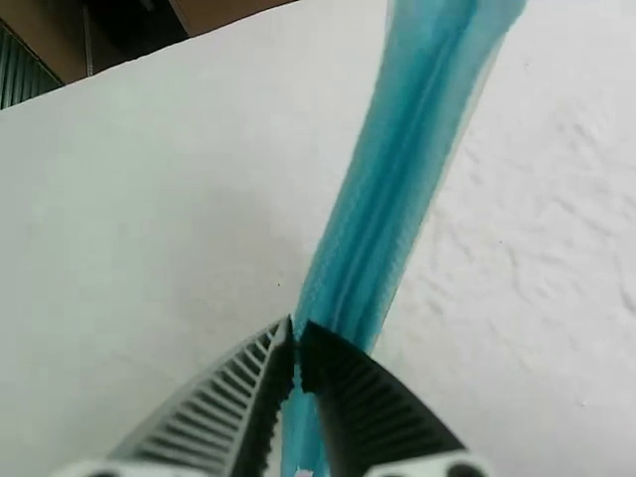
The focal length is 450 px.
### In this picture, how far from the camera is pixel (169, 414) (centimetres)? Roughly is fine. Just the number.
9

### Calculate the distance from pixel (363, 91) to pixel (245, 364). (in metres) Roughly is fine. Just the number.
0.30

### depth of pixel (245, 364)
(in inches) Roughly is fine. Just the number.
4

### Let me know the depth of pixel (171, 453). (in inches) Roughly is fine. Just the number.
3

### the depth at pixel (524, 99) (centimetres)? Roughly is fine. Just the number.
33

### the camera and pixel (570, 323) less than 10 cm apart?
no

